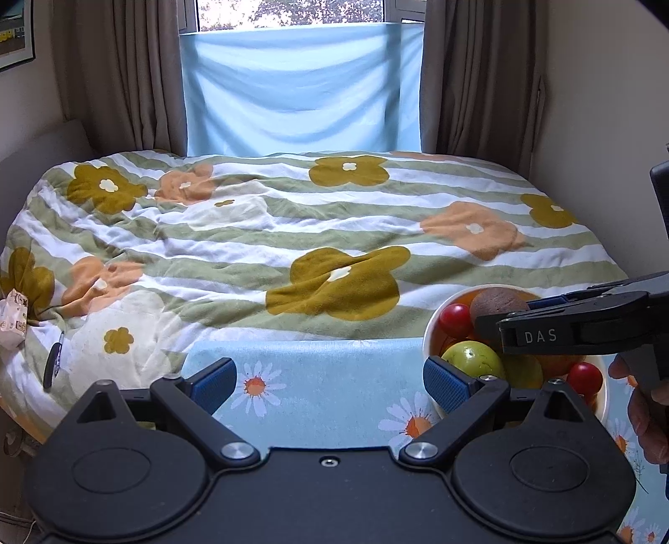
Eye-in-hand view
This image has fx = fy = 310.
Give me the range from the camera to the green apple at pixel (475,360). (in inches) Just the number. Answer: 7.5
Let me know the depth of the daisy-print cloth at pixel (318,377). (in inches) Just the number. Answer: 10.6
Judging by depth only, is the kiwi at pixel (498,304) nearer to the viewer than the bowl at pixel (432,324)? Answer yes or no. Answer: yes
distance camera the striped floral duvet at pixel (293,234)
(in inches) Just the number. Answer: 30.1
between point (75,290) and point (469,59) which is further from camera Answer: point (469,59)
